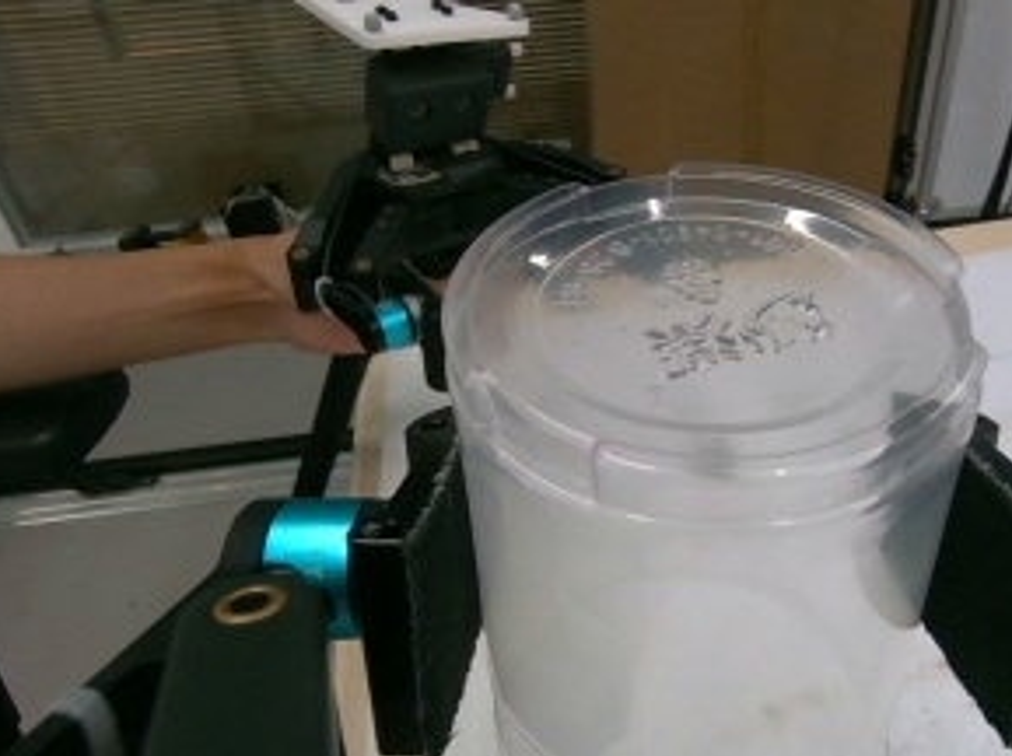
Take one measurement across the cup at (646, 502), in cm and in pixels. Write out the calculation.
Actual size: about 5.2 cm
Edge pixels: (470, 502), (950, 502)
Apparent size = 950 - 470 = 480 px
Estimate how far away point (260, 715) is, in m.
0.06
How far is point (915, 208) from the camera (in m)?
2.02
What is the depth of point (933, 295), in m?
0.08
